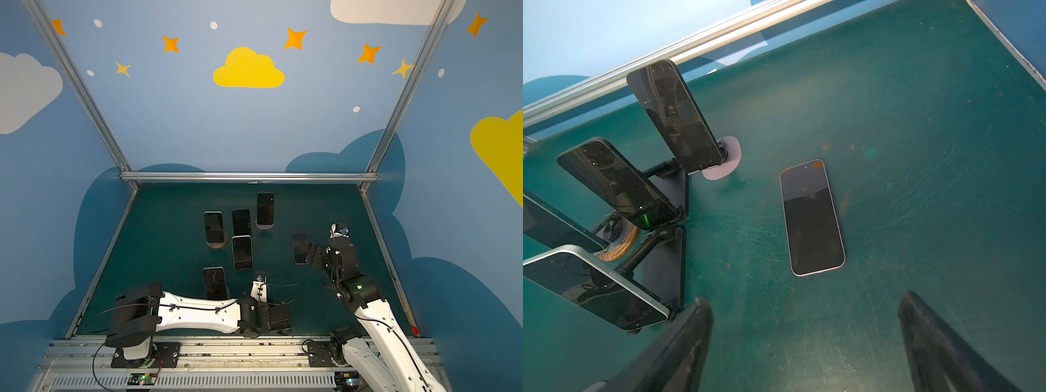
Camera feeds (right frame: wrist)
1. What's the depth of the pink-edged phone at (812, 217) in this frame?
A: 62.6 centimeters B: 129.3 centimeters C: 30.3 centimeters
C
2. How far is the pink-edged phone at (812, 217) from the surface at (855, 331)?
A: 42.9 centimeters B: 13.1 centimeters C: 23.7 centimeters D: 77.5 centimeters
B
3. How far is the surface at (856, 319) to the surface at (870, 143)?
A: 12.0 centimeters B: 21.8 centimeters
B
